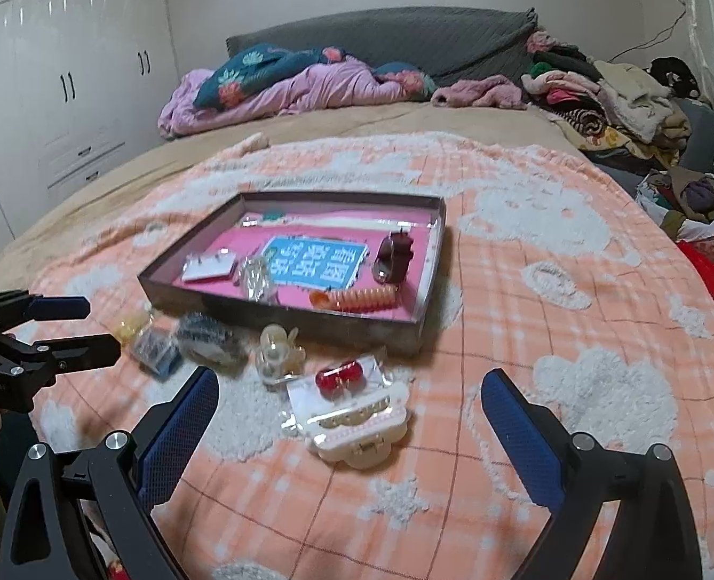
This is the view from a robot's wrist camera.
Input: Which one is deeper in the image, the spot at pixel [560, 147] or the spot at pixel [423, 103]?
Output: Of the two, the spot at pixel [423, 103] and the spot at pixel [560, 147], the farther is the spot at pixel [423, 103].
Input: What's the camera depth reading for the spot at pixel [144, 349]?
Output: Seen from the camera, the spot at pixel [144, 349] lies at a depth of 25.4 centimetres.
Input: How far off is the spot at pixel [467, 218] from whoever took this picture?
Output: Relative to the camera, the spot at pixel [467, 218] sits at a depth of 41.0 centimetres.
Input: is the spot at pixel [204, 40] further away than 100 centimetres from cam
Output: yes
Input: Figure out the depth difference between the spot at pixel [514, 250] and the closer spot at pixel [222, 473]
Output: The spot at pixel [514, 250] sits deeper in the scene than the spot at pixel [222, 473], by 15.5 centimetres.
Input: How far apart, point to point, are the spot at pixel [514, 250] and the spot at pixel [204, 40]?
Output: The Euclidean distance from the spot at pixel [514, 250] to the spot at pixel [204, 40] measures 300.2 centimetres.
